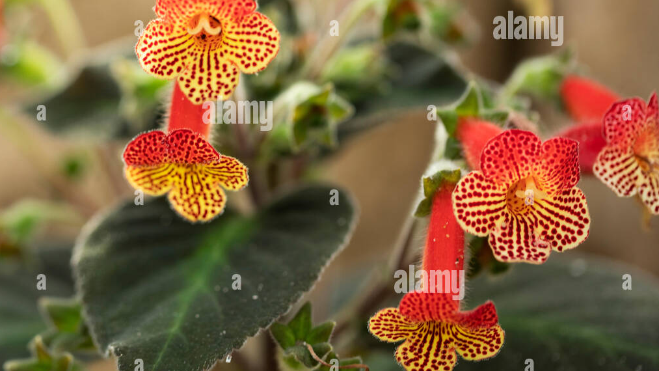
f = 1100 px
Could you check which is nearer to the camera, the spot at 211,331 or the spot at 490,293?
The nearer one is the spot at 211,331.

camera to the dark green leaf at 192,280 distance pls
7.1 in, roughly.

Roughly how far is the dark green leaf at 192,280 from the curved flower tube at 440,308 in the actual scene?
About 1.7 in, straight-line.

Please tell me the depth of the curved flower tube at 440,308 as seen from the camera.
6.3 in.

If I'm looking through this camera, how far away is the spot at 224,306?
It's 6.7 in away.

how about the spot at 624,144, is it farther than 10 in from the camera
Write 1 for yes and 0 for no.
0

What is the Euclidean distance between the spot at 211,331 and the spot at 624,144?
Approximately 2.7 in.

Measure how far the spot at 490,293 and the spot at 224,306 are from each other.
~2.7 in

